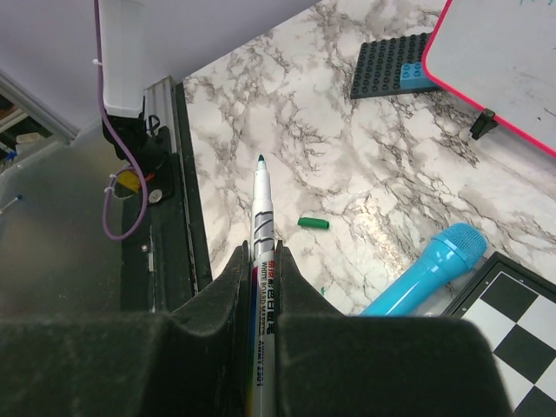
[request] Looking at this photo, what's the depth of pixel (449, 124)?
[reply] 0.467 metres
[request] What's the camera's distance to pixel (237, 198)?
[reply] 0.547 metres
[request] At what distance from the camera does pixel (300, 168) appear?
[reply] 0.528 metres
